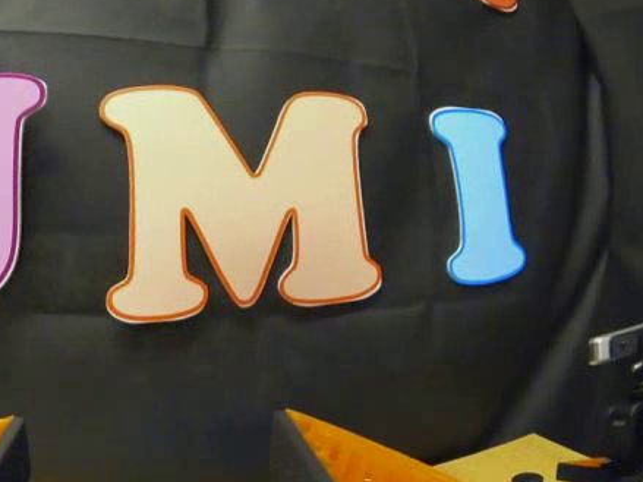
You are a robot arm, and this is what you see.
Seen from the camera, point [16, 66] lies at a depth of 434 millimetres.
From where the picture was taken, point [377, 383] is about 599 millimetres away.
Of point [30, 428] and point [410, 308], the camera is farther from point [410, 308].
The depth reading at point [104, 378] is 471 millimetres.
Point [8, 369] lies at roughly 424 millimetres from the camera.
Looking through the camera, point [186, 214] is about 501 millimetres away.
